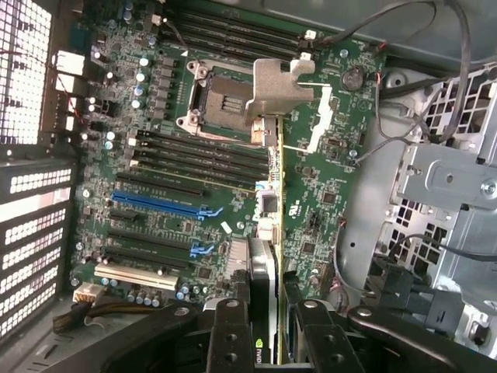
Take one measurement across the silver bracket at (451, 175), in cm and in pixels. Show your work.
Physical size: about 4.9 cm
Edges: (443, 208), (458, 150)
Apparent size = sqrt((458 - 443)^2 + (208 - 150)^2) = 60 px
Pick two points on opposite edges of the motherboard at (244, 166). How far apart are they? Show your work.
Physical size: about 28.3 cm
Edges: (81, 133), (351, 189)
Apparent size = sqrt((351 - 81)^2 + (189 - 133)^2) = 276 px
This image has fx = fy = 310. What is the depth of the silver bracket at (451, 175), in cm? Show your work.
Depth = focal length * physical size / apparent size = 310 * 4.9 / 60 = 25.3 cm
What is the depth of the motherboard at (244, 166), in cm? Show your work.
Depth = focal length * physical size / apparent size = 310 * 28.3 / 276 = 31.8 cm
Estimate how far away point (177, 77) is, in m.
0.30
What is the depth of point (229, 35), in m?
0.30
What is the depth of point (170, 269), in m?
0.33
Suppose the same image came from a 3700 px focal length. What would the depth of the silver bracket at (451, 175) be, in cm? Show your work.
Depth = focal length * physical size / apparent size = 3700 * 4.9 / 60 = 302.2 cm
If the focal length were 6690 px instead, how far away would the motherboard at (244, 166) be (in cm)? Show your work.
Depth = focal length * physical size / apparent size = 6690 * 28.3 / 276 = 686.0 cm
